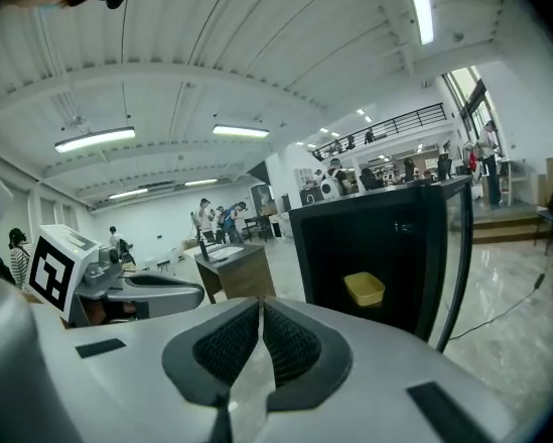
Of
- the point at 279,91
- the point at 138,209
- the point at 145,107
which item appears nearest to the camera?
the point at 145,107

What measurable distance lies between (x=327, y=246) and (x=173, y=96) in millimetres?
2493

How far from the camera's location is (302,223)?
0.48m

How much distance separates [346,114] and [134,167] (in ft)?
16.48

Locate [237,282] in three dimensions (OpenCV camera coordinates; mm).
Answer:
(-306, 483, 1135)

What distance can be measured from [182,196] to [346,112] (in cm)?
525.4

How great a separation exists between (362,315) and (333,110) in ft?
12.37

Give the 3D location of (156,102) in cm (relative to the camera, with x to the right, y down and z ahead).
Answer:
(-157.0, -162.7, 137.0)

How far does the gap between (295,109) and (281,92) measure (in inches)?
27.56

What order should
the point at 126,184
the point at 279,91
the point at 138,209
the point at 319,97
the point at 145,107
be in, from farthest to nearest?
1. the point at 138,209
2. the point at 126,184
3. the point at 319,97
4. the point at 279,91
5. the point at 145,107

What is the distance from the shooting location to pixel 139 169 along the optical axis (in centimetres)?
282.3

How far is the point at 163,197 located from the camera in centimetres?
423.8

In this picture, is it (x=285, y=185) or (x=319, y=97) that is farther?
(x=285, y=185)

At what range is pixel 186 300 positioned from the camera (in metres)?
0.14

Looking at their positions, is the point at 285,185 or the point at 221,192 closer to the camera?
the point at 285,185

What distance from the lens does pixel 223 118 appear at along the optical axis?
2347 mm

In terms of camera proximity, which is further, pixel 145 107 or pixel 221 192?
pixel 221 192

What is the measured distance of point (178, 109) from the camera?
1.70 metres

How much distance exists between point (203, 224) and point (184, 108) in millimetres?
2725

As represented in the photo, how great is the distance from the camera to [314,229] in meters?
0.52

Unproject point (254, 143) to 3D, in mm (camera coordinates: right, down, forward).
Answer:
(-562, -2073, 3773)

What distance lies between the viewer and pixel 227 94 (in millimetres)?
1787

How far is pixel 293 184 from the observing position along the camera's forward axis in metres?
4.08
